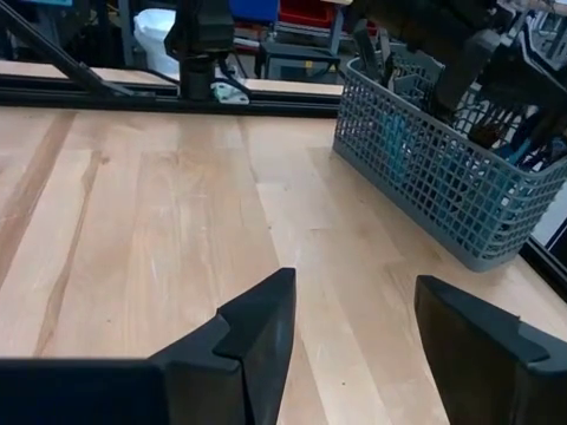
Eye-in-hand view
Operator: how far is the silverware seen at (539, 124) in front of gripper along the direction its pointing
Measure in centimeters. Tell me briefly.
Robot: Estimated 26.3 cm.
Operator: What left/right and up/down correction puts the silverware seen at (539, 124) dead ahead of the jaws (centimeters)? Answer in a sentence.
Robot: Correction is 18.9 cm to the right and 1.0 cm up.
